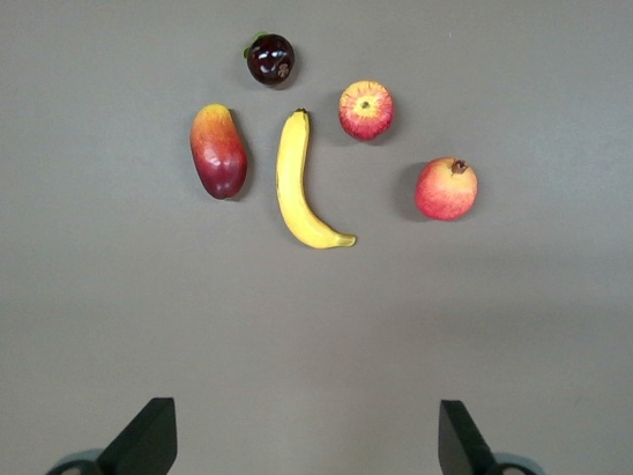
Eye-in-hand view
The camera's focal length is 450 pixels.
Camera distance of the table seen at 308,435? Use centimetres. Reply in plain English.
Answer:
65.9 cm, roughly.
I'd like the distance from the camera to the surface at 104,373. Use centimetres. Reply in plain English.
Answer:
67.6 cm from the camera.
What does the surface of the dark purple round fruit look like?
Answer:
Smooth and glossy
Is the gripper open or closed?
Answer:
The gripper is open.
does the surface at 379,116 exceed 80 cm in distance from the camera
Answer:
no
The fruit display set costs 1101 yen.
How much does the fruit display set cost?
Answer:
1101 yen
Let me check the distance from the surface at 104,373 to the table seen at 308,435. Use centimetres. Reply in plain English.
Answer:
About 32.1 cm.
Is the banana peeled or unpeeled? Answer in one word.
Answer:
Unpeeled
